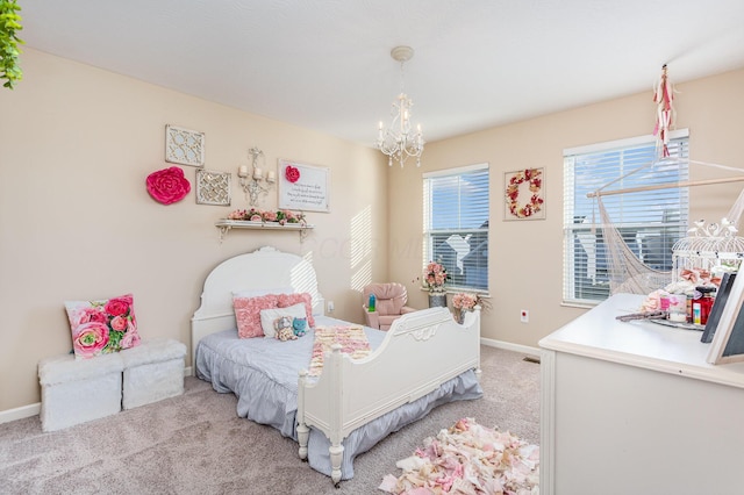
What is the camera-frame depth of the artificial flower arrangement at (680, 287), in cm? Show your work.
Edges: (641, 311), (720, 275)
True size across the line of sight ≈ 36.2 cm
Size in pixels = √((720 − 641)² + (311 − 275)²) = 87 px
Focal length ≈ 350 px
Depth = focal length × true size / size in pixels = 350 × 36.2 / 87 = 145.6 cm
